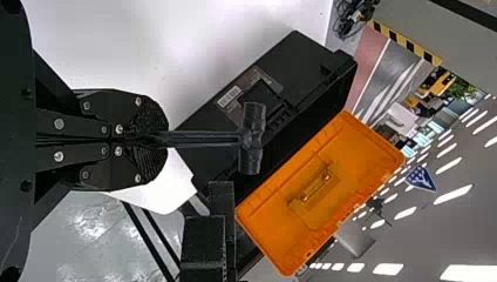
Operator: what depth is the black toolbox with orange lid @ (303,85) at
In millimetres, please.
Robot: 447
